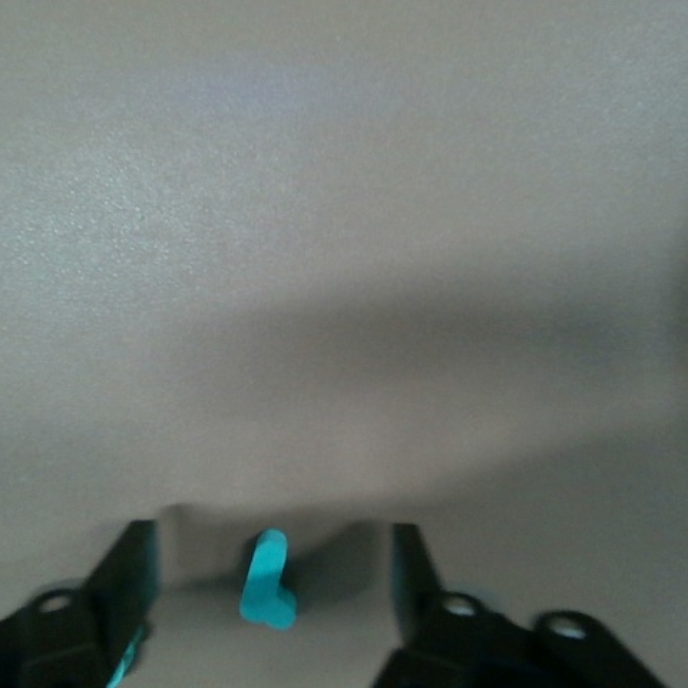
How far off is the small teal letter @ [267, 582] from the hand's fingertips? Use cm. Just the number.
1
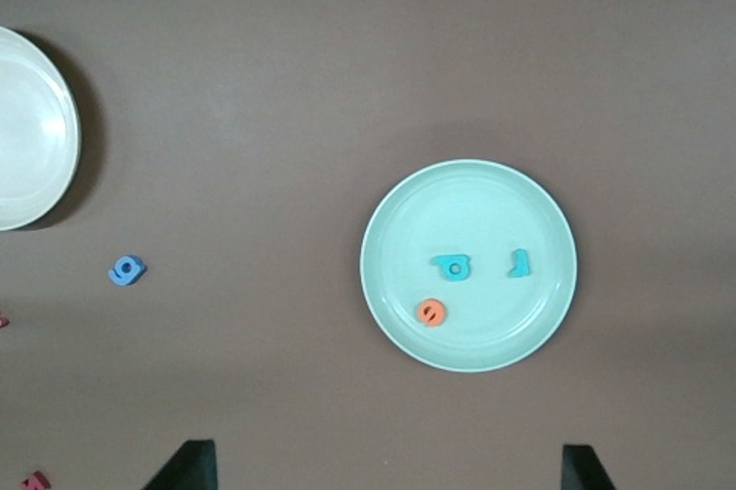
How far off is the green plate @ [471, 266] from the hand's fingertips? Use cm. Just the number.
40
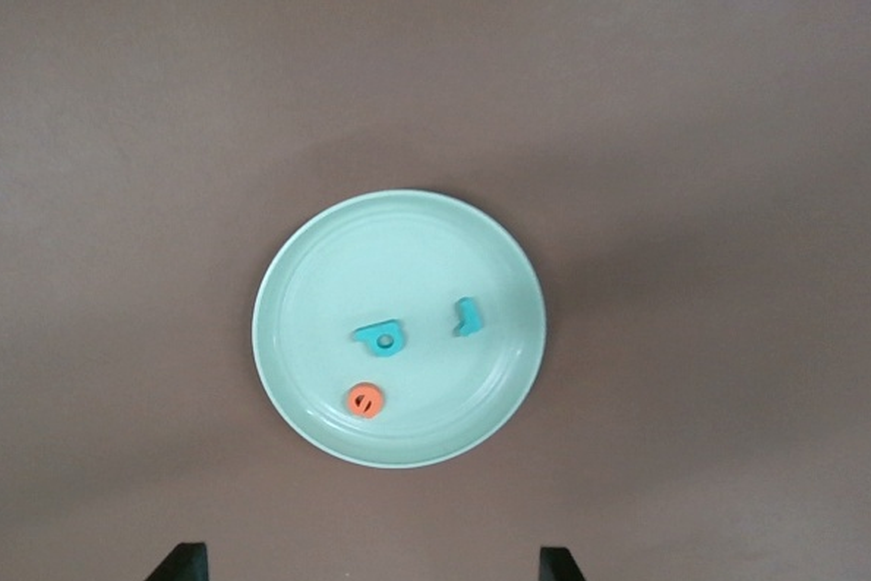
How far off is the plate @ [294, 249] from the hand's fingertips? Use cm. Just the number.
24
